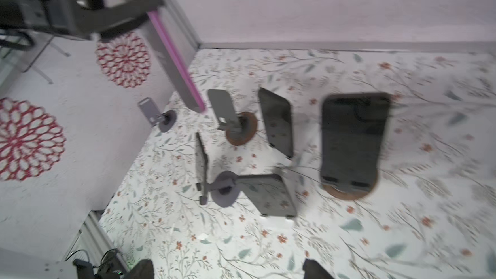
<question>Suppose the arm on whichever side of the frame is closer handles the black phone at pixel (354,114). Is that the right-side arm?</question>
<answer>Yes</answer>
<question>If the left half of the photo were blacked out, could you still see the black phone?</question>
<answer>Yes</answer>
